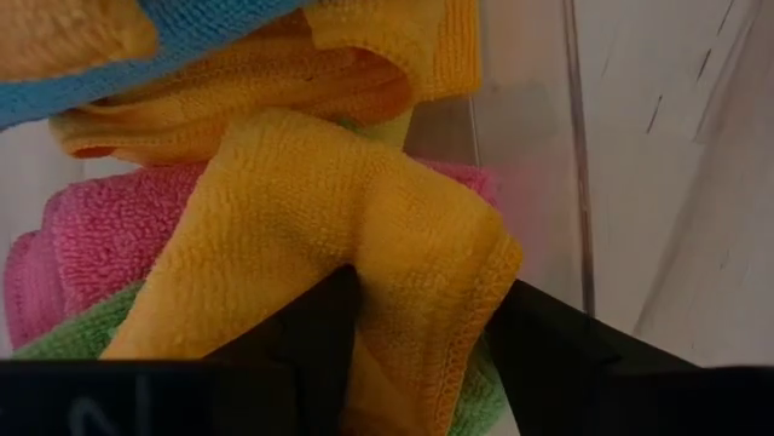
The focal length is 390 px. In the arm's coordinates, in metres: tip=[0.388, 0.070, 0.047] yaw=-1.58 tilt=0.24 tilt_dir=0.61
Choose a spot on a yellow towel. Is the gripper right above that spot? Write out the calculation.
Yellow towel: at (417, 304)
Where the gripper would land: (426, 290)
Offset right in the image ≈ -0.001 m
Offset up in the image ≈ 0.005 m (measured parallel to the ground, though from here the point appears below the landing spot)
Image right, in the arm's axes = (cos(yaw), sin(yaw)) = (cos(-1.58), sin(-1.58)) = (-0.009, -1.000)
Image up, in the arm's axes = (-sin(yaw), cos(yaw)) = (1.000, -0.009)
Move = offset right × image right + offset up × image up = -0.001 × (-0.009, -1.000) + 0.005 × (1.000, -0.009) = (0.005, 0.001) m
New position = tip + move = (0.388, 0.070) + (0.005, 0.001) = (0.393, 0.071) m
Distance to move = √(0.005² + 0.001²) = 0.005 m
Lined up (within 0.02 m)? 0.005 < 0.02, so yes
